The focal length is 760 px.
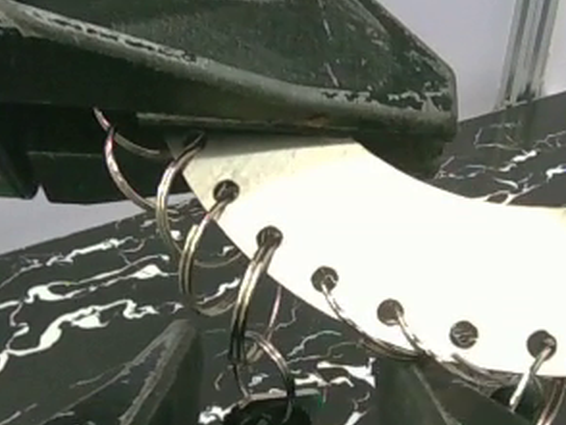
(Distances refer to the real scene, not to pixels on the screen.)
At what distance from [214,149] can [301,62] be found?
2.0 cm

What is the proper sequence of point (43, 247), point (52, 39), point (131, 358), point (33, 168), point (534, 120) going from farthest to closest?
1. point (534, 120)
2. point (43, 247)
3. point (131, 358)
4. point (33, 168)
5. point (52, 39)

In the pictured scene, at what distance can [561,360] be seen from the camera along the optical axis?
0.11 metres

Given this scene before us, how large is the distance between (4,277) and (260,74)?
47.4 centimetres

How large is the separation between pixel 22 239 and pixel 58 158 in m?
0.49

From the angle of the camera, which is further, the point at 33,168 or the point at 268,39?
the point at 33,168

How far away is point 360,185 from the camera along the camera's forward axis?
0.12m

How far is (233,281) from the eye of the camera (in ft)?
1.77

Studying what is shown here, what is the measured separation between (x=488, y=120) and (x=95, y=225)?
396 millimetres

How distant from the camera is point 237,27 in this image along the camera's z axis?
124 mm

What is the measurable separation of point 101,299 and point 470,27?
0.47 m

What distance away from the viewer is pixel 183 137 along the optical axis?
13.0cm

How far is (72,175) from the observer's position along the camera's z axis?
0.15 meters

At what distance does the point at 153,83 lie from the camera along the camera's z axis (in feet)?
0.38

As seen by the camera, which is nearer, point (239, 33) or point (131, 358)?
point (239, 33)

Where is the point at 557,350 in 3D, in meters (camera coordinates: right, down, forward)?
(0.040, 0.020, 0.108)

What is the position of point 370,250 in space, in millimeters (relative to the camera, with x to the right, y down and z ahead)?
(14, 6, 117)

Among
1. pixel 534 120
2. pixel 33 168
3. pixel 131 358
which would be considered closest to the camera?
pixel 33 168

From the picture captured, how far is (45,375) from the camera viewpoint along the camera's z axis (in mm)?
467

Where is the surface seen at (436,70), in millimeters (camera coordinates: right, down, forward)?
(25, -24, 126)

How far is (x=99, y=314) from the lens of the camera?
51.4 centimetres

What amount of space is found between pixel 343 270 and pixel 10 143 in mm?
66

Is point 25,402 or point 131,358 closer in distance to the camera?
point 25,402
